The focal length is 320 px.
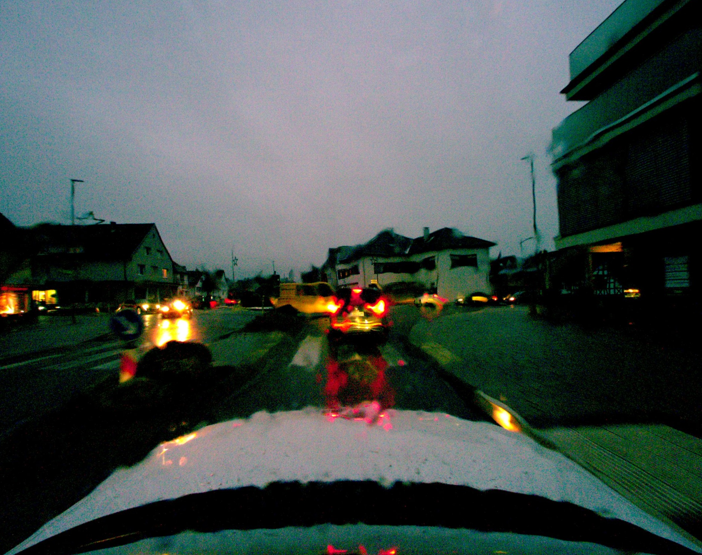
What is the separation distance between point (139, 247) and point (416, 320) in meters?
42.8

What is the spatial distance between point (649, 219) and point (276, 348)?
11390 mm

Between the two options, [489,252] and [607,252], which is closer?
[607,252]

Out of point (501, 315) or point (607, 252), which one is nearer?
point (607, 252)

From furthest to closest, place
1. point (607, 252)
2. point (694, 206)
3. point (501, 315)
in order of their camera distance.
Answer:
point (501, 315), point (607, 252), point (694, 206)

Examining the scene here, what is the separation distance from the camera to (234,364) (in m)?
6.22

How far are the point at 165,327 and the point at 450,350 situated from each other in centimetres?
615

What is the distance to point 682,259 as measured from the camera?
9284 mm

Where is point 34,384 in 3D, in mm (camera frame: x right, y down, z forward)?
(-5394, 1801, 5171)

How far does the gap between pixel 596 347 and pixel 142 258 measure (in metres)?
50.3

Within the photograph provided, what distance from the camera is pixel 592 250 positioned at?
41.1 feet

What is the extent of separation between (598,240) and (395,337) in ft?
26.1

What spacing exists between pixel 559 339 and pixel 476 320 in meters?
5.20

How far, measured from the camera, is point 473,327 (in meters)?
11.0

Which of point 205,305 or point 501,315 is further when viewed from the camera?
point 205,305

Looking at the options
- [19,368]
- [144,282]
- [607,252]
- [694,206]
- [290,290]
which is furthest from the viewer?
[144,282]

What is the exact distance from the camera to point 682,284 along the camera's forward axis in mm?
9272

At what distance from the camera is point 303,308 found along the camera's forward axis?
17657mm

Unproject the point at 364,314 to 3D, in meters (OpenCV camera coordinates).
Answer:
(0.39, 1.04, 9.01)

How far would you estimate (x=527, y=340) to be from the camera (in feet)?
26.7

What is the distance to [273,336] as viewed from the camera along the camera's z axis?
10290mm

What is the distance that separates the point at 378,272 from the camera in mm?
48820

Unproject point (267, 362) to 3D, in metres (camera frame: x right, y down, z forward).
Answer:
(-1.80, 1.80, 6.64)
